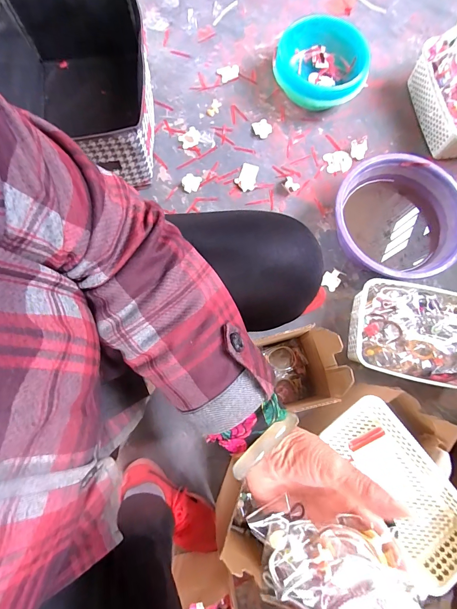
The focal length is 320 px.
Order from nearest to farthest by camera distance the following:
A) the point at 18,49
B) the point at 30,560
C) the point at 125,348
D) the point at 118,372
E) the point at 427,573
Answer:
the point at 30,560 → the point at 125,348 → the point at 118,372 → the point at 427,573 → the point at 18,49

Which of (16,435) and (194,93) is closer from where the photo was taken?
(16,435)

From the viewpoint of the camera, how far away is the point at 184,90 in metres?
0.874

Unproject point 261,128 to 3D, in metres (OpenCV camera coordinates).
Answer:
(0.087, -0.465, 0.837)

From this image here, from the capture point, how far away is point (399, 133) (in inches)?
33.73

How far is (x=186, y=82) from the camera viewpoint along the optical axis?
880 millimetres

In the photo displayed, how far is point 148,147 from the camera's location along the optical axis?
70.0cm

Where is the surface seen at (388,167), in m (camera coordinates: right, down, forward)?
(0.373, -0.320, 0.745)

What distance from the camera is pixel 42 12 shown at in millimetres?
751

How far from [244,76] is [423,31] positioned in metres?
0.565

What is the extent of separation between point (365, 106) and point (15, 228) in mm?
953

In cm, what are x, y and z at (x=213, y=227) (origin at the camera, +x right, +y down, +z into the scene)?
(-1.5, -7.7, 32.0)

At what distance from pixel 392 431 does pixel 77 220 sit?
1.788 ft

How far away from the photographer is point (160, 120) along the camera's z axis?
0.845 metres

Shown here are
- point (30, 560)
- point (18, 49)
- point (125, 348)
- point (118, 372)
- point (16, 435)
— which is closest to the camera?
point (16, 435)

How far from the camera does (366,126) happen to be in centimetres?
83.9

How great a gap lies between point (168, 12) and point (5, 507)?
1196 millimetres

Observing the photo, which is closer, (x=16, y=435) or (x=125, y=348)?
(x=16, y=435)

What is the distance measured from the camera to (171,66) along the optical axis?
0.891 metres

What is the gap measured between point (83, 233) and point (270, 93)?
2.809ft

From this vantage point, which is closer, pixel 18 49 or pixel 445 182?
pixel 445 182

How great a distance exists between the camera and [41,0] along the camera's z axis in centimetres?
72.8

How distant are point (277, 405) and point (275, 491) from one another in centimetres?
7.5
